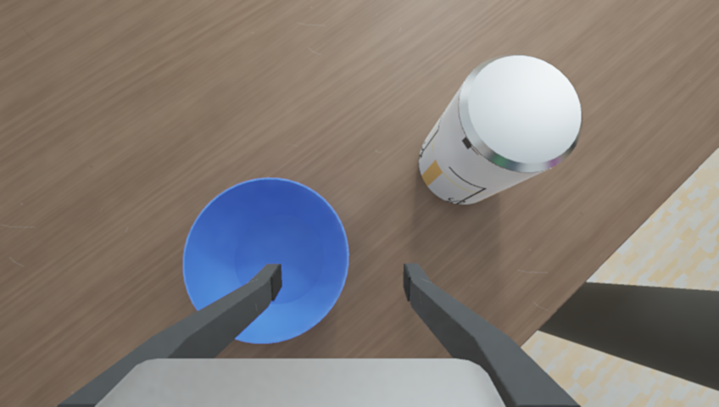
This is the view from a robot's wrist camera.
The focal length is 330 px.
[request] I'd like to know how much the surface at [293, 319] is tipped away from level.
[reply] 61 deg
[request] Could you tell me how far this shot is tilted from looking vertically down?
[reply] 11 deg
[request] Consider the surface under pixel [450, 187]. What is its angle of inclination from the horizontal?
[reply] 90 deg
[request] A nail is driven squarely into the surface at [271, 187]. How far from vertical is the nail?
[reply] 78 deg
